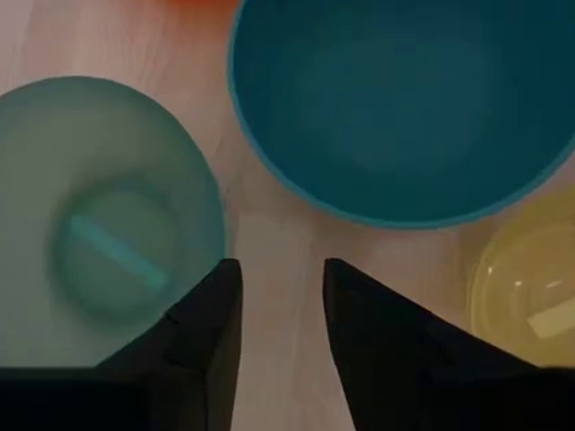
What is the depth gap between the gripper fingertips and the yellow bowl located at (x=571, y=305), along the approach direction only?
8.9 centimetres
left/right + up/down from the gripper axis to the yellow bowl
right: 15.1 centimetres, down: 6.5 centimetres
